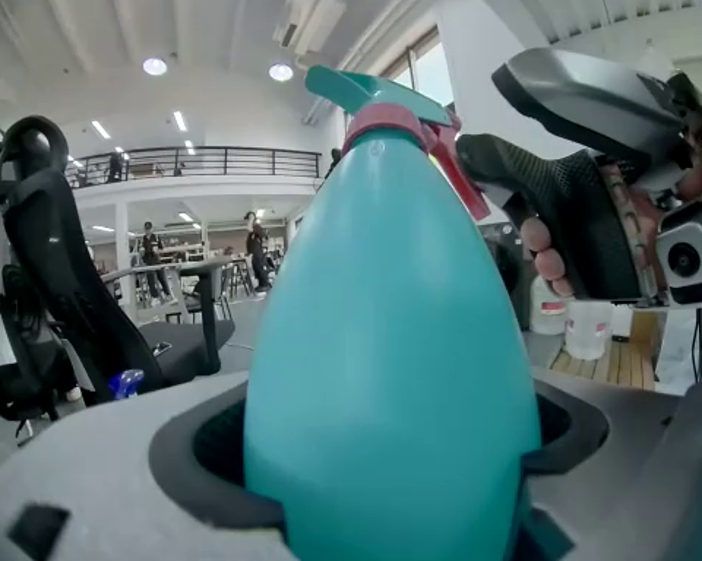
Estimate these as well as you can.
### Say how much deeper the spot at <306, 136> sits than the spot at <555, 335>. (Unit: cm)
436.5 centimetres

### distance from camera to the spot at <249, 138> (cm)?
481.0 centimetres

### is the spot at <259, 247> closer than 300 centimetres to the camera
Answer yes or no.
no

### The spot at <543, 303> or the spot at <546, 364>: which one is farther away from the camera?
the spot at <543, 303>

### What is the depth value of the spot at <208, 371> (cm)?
68.9 centimetres

